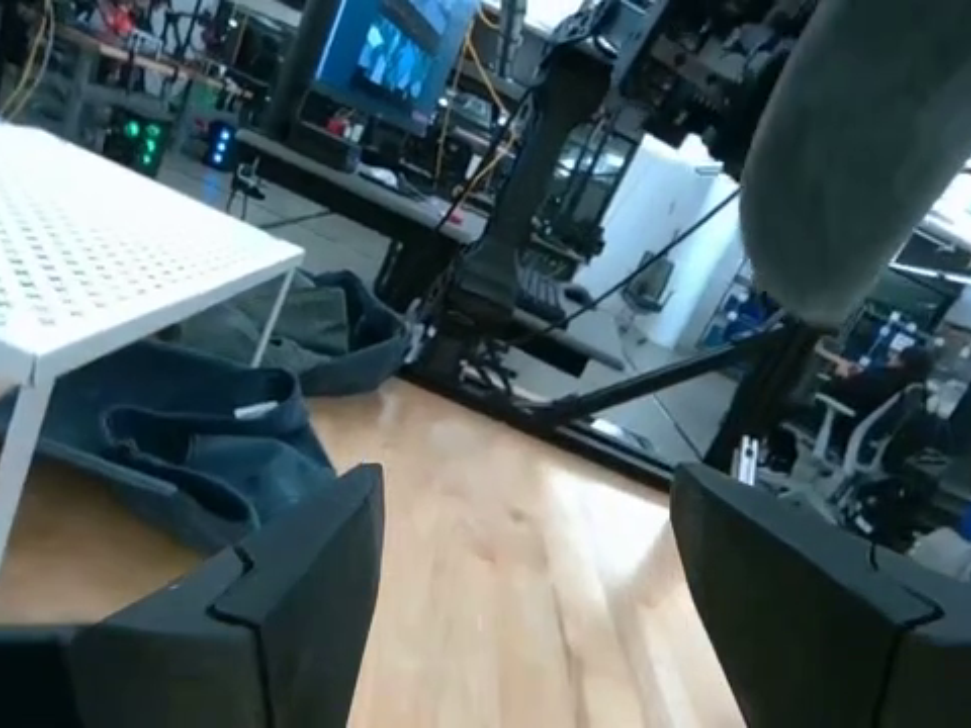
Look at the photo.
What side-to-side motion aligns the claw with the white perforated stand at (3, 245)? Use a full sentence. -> To line the gripper up with the white perforated stand at (3, 245), it needs to move 20.8 cm left.
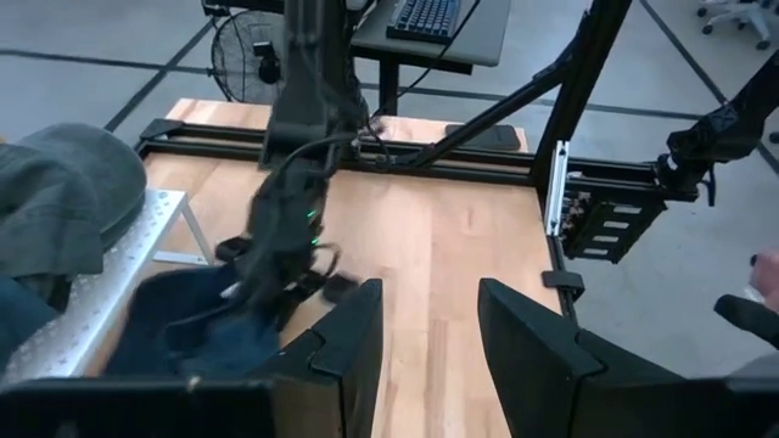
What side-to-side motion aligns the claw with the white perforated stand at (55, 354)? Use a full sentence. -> To line the gripper up with the white perforated stand at (55, 354), it needs to move 31.0 cm left.
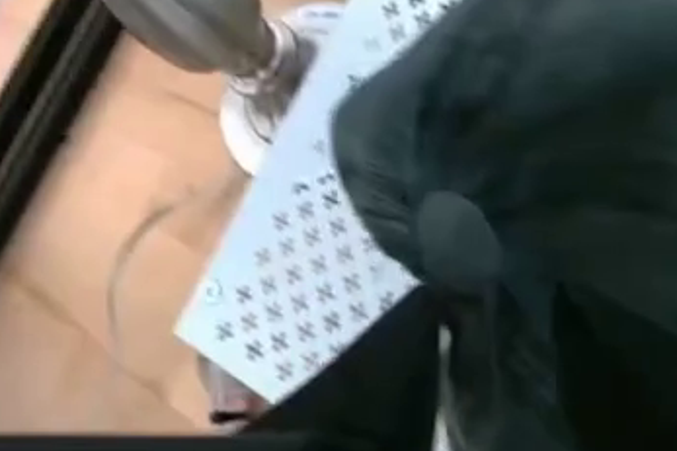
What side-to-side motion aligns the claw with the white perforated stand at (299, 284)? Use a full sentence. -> To line the gripper up with the white perforated stand at (299, 284), it needs to move 6.0 cm left.
